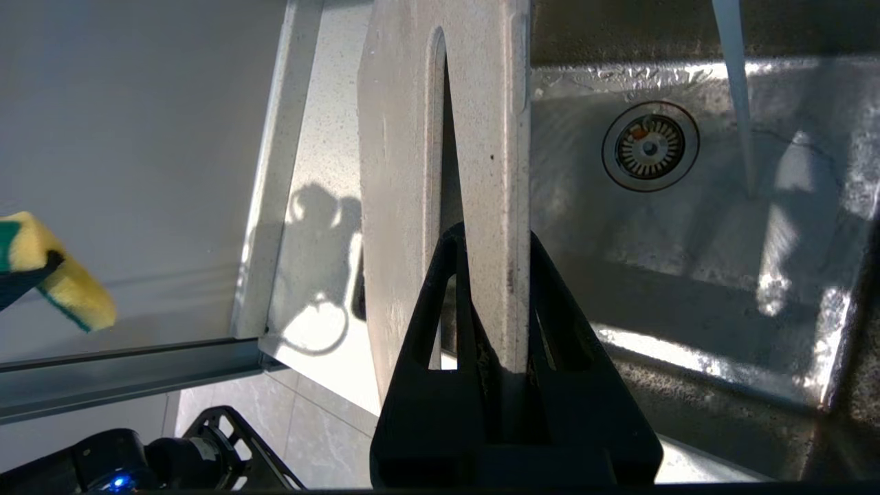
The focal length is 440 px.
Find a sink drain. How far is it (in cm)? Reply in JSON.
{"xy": [652, 138], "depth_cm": 56.2}
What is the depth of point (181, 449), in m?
0.54
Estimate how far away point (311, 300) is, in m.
0.59
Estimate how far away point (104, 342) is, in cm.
52.3
